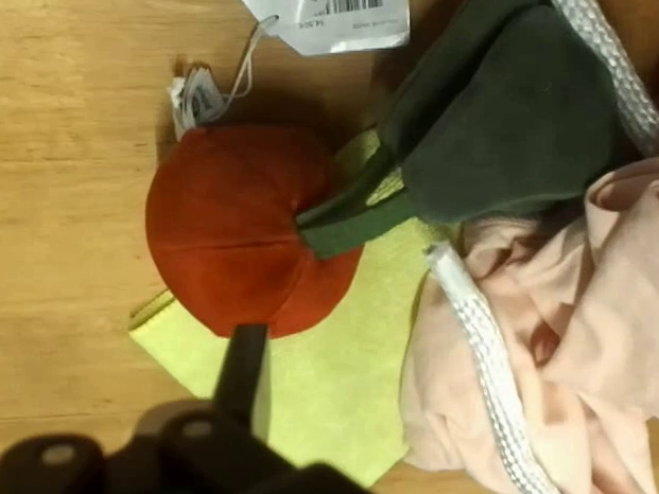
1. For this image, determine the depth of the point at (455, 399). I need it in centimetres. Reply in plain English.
In this image, the depth of the point at (455, 399) is roughly 33cm.
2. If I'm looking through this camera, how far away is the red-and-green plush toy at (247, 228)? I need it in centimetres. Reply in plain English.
The distance from the camera to the red-and-green plush toy at (247, 228) is 25cm.
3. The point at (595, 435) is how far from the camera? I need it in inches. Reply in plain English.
The depth of the point at (595, 435) is 14in.
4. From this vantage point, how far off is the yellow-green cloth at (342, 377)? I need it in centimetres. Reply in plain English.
The yellow-green cloth at (342, 377) appears at a camera distance of 35cm.
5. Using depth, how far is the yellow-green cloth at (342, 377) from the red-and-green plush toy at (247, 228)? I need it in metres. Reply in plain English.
Measured in 3D, the distance from the yellow-green cloth at (342, 377) to the red-and-green plush toy at (247, 228) is 0.13m.
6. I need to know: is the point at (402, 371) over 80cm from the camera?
No
